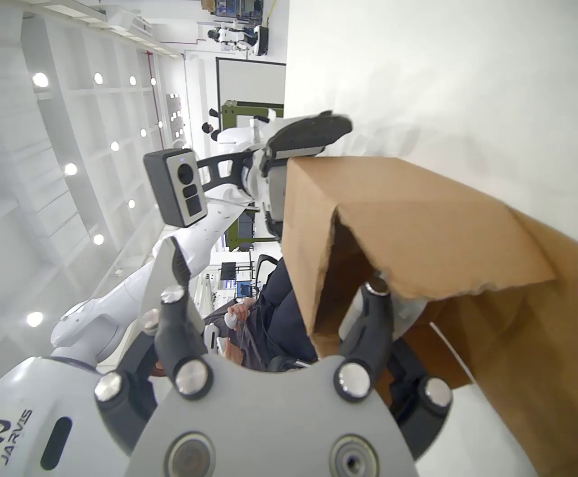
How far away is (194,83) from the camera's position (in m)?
5.611

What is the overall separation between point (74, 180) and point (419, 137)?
5.873 m

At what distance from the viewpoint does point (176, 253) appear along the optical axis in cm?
10.9

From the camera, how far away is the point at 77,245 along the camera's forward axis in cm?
412.5

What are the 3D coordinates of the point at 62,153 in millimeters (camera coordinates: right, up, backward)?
(-4242, 1375, -3906)

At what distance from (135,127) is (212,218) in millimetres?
6954

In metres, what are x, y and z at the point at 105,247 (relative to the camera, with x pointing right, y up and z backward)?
(-3.961, -0.532, -4.695)

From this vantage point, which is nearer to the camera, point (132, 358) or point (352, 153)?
point (132, 358)

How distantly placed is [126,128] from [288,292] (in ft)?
21.274

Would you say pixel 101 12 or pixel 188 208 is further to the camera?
pixel 101 12

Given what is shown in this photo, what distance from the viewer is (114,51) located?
4652 millimetres

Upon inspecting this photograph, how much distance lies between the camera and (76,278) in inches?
158.75

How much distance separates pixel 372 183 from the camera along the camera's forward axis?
10.5 cm

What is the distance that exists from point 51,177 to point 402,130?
5.546 meters

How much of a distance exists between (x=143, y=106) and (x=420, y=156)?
764.7cm

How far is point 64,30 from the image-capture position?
340.8 centimetres

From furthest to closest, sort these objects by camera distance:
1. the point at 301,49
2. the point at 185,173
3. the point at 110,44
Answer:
the point at 110,44 → the point at 301,49 → the point at 185,173

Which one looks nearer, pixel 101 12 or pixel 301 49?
pixel 301 49

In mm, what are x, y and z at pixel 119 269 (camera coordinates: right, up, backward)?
(-3892, -1100, -5029)

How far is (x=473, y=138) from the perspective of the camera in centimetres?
9.5

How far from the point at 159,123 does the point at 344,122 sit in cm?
789.2

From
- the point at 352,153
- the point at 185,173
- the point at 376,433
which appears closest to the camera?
the point at 376,433

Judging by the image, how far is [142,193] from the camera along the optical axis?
5987mm
